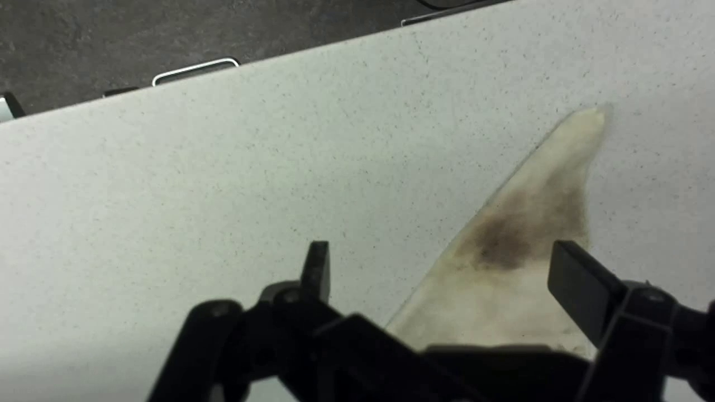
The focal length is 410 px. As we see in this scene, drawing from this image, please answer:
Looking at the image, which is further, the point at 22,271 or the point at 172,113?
the point at 22,271

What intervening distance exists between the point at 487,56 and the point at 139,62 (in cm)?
123.7

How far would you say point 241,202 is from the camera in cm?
41.1

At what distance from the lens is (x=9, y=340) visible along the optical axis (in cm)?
47.6

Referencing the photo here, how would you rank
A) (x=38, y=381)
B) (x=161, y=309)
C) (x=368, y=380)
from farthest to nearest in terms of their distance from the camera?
(x=38, y=381)
(x=161, y=309)
(x=368, y=380)

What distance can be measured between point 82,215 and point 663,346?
0.481 m

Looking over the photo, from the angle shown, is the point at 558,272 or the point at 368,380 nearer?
the point at 368,380

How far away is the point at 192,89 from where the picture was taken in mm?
375

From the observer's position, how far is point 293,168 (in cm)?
39.8

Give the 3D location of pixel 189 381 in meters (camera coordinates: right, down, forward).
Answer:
(-0.035, 0.037, 0.085)

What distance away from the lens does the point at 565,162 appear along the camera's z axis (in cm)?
37.6

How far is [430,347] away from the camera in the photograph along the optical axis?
18.25 inches

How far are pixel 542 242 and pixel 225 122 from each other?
332mm

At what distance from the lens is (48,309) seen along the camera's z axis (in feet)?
1.507

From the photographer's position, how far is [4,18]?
1.230 meters

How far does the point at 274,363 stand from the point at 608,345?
8.4cm

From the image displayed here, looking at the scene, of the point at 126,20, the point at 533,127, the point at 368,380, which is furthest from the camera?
the point at 126,20

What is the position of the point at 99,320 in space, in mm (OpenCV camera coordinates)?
(-294, 134, 463)

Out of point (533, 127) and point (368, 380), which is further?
point (533, 127)

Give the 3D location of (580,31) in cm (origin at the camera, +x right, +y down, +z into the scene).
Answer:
(19.0, -14.7, 35.3)

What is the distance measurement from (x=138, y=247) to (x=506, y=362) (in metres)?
0.430

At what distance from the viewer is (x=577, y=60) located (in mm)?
361

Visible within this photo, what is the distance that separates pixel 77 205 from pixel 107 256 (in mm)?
60
